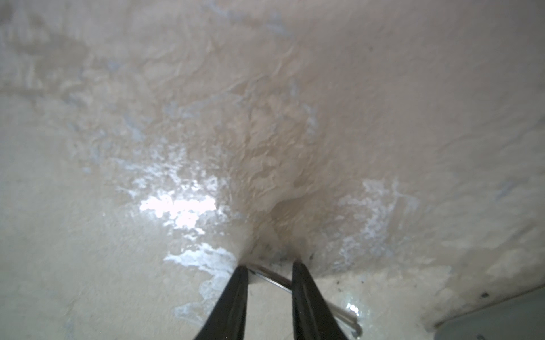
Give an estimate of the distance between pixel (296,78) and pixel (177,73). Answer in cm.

3.9 cm.

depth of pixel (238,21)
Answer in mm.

57 mm.

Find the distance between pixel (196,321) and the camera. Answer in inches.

4.4 in.

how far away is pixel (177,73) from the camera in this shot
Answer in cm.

6.3 cm.

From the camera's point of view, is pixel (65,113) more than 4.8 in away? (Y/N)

N.

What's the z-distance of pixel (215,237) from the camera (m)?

0.088 m.

